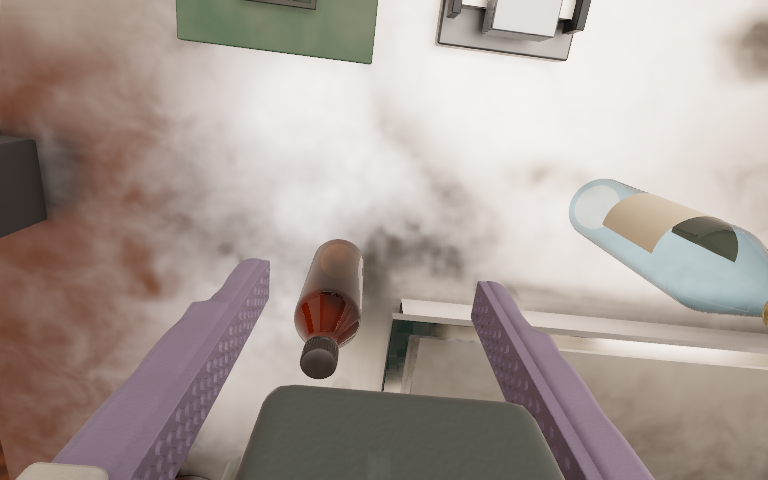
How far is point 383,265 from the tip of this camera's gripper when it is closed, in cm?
33.8

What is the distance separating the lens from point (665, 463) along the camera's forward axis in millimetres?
609

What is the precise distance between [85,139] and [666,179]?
640mm

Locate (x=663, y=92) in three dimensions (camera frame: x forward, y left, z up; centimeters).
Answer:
(44.6, -29.6, 15.6)

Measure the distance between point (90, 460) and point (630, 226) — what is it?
0.40m

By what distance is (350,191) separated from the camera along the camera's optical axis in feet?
1.56

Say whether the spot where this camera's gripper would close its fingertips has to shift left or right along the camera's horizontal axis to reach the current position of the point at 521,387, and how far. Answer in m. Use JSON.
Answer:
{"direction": "right", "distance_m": 0.042}

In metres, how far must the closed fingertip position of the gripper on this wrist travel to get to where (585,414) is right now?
0.09

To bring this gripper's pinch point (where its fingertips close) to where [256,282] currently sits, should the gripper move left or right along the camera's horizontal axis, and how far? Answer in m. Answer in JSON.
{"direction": "left", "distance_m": 0.039}

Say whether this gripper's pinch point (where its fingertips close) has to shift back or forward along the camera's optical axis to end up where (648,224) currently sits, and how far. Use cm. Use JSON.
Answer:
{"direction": "forward", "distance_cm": 18.6}

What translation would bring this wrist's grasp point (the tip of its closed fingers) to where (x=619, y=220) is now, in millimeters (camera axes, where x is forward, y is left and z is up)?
(220, -221, 38)

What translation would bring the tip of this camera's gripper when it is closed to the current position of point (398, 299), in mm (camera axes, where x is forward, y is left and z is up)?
(354, -22, -54)

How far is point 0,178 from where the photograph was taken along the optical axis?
1.338ft

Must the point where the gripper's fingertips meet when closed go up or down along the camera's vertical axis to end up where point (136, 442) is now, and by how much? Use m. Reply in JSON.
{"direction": "down", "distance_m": 0.017}

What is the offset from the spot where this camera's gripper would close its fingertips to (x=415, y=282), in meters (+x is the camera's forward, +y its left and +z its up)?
(0.346, -0.043, -0.032)

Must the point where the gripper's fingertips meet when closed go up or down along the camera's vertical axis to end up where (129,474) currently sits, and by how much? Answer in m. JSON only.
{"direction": "down", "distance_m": 0.020}

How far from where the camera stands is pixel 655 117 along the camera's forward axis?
1.491 feet

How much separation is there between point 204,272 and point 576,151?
45.0 centimetres

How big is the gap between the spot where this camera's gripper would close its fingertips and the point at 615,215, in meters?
0.32

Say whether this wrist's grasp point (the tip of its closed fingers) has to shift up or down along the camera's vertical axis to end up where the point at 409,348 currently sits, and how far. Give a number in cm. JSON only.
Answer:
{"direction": "down", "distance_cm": 10.1}
